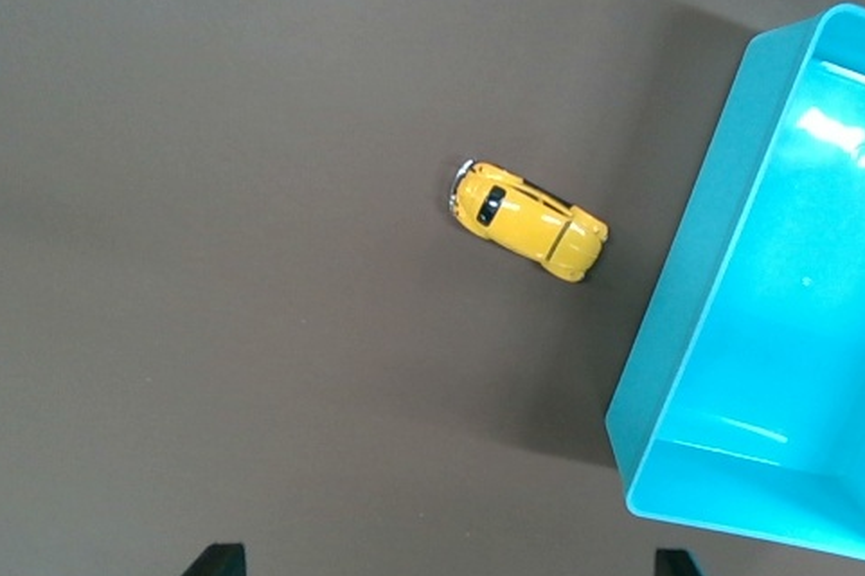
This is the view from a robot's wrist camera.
what move in the camera's directions, left/right, up/down and forward/back, gets the turquoise bin at 860,312 to where the yellow beetle car at 495,204 is?
left: 280 mm, up: 69 mm and back: 87 mm
With fingers that open to 20 mm, is the yellow beetle car narrow enough for the gripper to close around it?
nope
